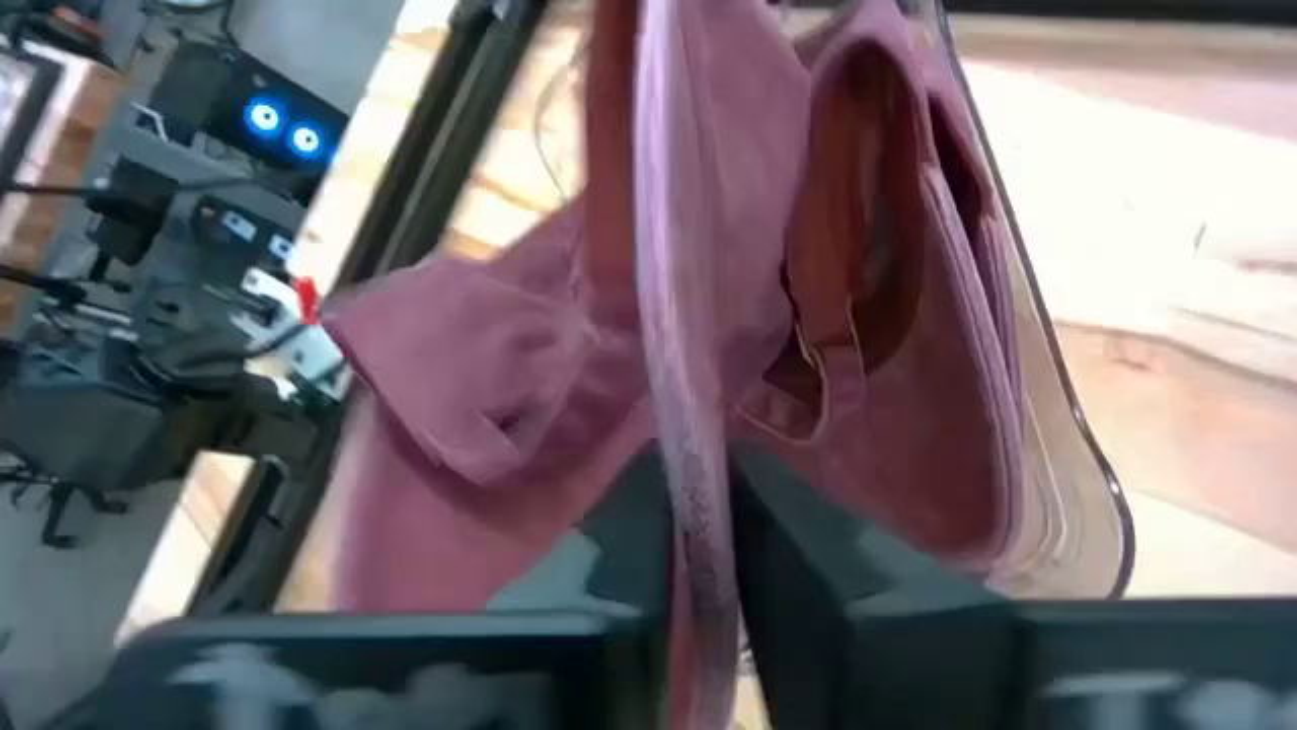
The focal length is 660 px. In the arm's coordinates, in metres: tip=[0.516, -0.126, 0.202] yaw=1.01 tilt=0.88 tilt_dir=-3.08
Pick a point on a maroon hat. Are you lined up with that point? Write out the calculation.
Maroon hat: at (679, 436)
Spot straight below the gripper: (926, 531)
Offset right in the picture ≈ 0.010 m (measured in the arm's xy plane; from this camera angle, the point appears left of the landing spot)
Offset up in the picture ≈ 0.001 m
Picture right, in the arm's axes = (cos(yaw), sin(yaw)) = (cos(1.01), sin(1.01)) = (0.532, 0.847)
Picture up, in the arm's axes = (-sin(yaw), cos(yaw)) = (-0.847, 0.532)
Move = offset right × picture right + offset up × picture up = 0.010 × (0.532, 0.847) + 0.001 × (-0.847, 0.532) = (0.004, 0.009) m
Goal = tip + move = (0.516, -0.126) + (0.004, 0.009) = (0.520, -0.117) m
Length of the move = √(0.004² + 0.009²) = 0.010 m
Lined up (within 0.02 m)? 0.010 < 0.02, so yes
